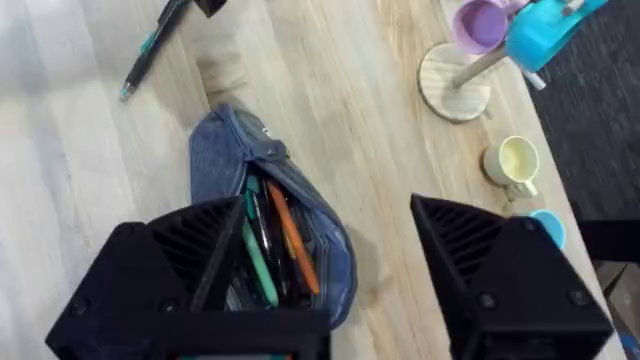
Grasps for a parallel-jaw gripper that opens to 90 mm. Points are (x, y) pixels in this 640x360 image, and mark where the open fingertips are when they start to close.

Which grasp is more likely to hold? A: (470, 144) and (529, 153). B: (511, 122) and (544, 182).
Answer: A

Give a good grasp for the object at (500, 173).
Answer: [[491, 136], [511, 207]]

